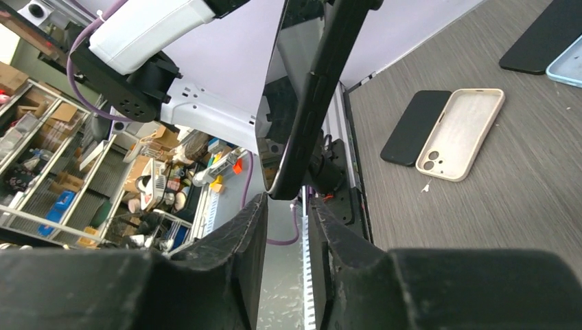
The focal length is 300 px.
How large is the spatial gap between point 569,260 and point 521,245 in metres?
0.039

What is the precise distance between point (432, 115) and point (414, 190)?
0.134 meters

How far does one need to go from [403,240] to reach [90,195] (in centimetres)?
339.5

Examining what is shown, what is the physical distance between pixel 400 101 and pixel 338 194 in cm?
21.5

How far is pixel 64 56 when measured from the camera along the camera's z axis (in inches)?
21.28

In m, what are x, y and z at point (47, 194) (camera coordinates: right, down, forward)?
(-2.304, 0.265, 2.760)

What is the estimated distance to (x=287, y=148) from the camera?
125 mm

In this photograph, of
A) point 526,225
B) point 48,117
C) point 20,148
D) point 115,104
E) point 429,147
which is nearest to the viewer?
point 526,225

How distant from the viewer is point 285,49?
0.151 metres

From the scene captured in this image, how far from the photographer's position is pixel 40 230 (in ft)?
8.524

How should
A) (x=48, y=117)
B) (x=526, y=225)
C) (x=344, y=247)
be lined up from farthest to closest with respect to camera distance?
(x=48, y=117) → (x=526, y=225) → (x=344, y=247)

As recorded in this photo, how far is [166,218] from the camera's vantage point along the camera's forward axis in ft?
8.675

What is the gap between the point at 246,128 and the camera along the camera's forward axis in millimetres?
460

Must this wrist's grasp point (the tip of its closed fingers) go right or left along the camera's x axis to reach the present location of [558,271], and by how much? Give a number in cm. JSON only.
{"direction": "right", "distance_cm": 3.3}

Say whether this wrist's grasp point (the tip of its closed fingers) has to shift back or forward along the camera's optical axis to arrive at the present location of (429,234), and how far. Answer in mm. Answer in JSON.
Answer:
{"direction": "forward", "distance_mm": 252}

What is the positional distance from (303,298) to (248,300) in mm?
449

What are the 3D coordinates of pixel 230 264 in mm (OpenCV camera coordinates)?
(-13, 21, 64)

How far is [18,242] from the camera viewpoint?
246.4 centimetres

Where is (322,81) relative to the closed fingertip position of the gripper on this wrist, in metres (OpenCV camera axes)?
(0.014, -0.047, -0.044)

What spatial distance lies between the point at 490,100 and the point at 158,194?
2.642 m

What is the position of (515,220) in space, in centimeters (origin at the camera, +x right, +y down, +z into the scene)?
(25.6, 6.2, 33.8)

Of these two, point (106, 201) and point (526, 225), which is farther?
point (106, 201)

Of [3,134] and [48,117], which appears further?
[48,117]

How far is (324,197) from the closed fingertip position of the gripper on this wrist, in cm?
41.4

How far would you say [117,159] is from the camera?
3.379m

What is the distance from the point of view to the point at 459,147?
1.399ft

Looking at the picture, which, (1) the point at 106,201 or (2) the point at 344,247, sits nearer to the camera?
(2) the point at 344,247
